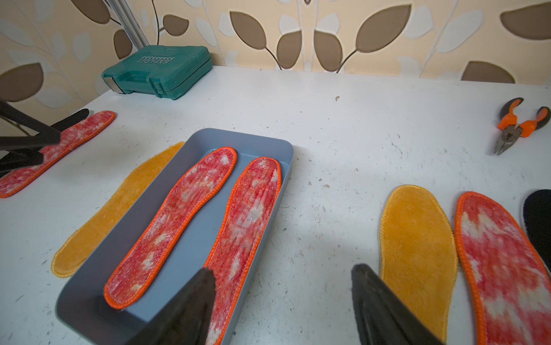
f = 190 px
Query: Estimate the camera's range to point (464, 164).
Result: 289 mm.
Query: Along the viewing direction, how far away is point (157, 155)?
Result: 370 mm.
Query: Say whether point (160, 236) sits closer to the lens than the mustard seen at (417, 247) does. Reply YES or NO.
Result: NO.
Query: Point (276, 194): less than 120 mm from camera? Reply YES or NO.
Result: NO.
